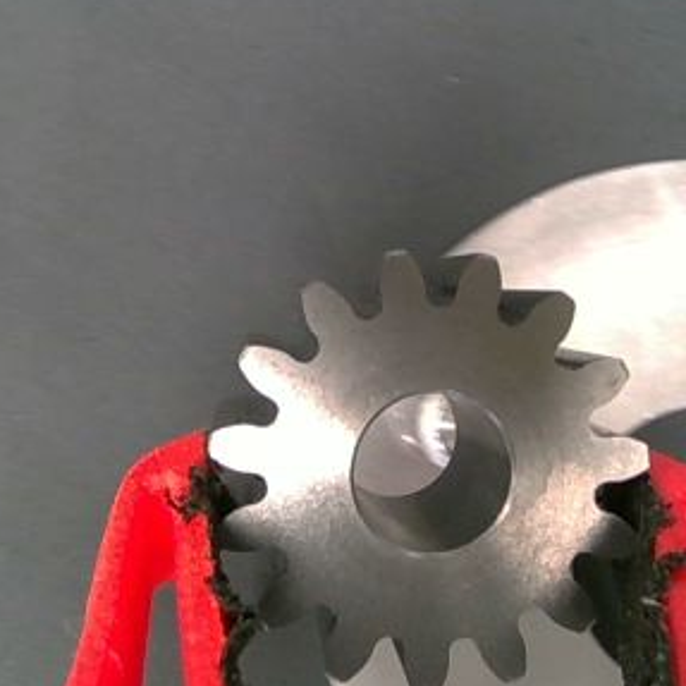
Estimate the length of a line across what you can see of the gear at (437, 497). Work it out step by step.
Physical span ≈ 3.5 cm
Edges: (386, 257), (467, 636)
Span in pixels = √((467 − 386)² + (636 − 257)²) = 388 px
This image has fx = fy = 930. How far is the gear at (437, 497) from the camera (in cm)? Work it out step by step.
Depth = focal length × physical span / span in pixels = 930 × 3.5 / 388 = 8.4 cm
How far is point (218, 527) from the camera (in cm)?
8.5
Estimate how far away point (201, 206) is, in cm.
16.3
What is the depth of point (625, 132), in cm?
16.8
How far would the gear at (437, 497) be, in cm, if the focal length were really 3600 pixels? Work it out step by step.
Depth = focal length × physical span / span in pixels = 3600 × 3.5 / 388 = 32.5 cm
